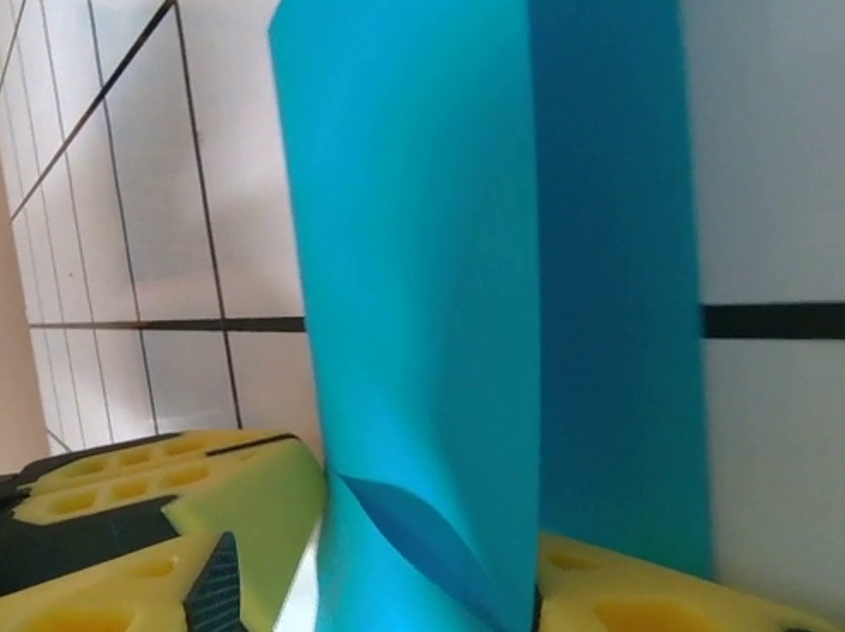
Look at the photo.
Operator: sideways and vertical correction to aim the gripper at the paper at x=449, y=238 (inches)? Number only. Count left and down as positive.
Robot: [-0.6, -1.4]
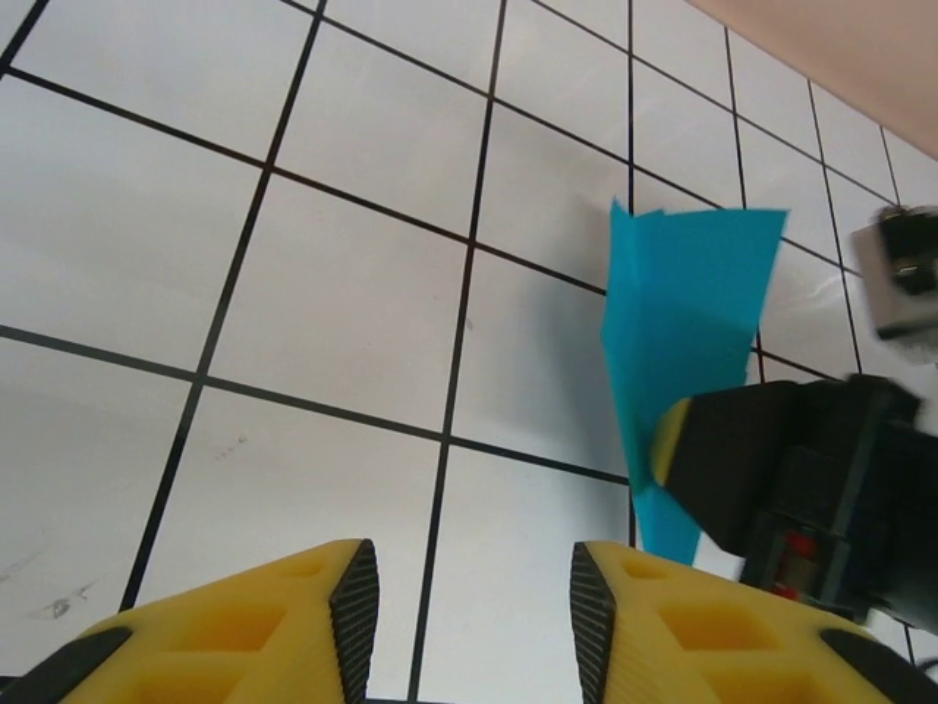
Operator: sideways and vertical correction to aim the gripper at the grey block at x=909, y=272 (inches)? Number only. Positive means left and down.
Robot: [-5.2, -0.7]
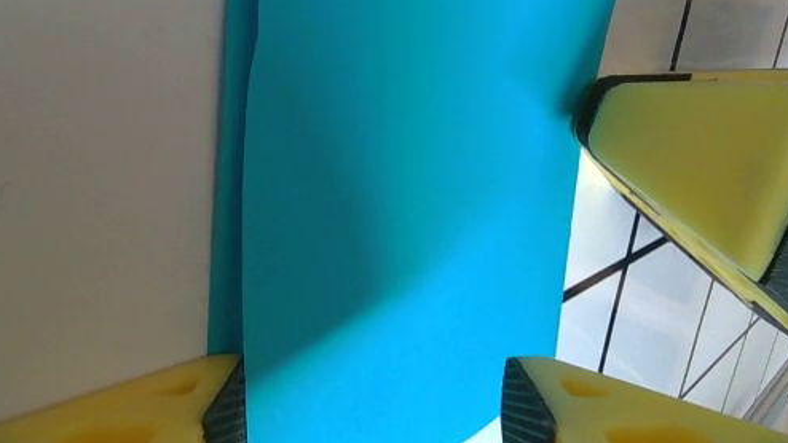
Operator: sideways and vertical correction to aim the gripper at the paper at x=423, y=118 (inches)? Number only. Use signs: + is left and down.
Robot: [-0.3, -1.2]
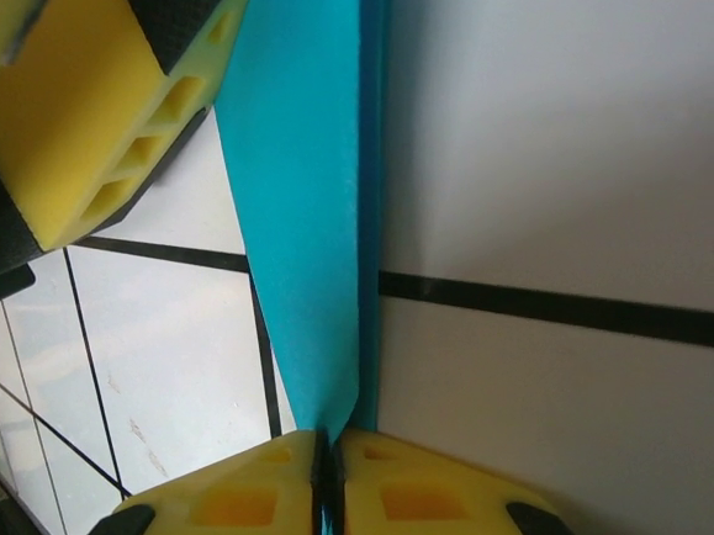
Operator: sideways and vertical correction to aim the gripper at the teal paper at x=301, y=218 (inches)? Number only. Count left and down as positive.
Robot: [+0.2, -1.8]
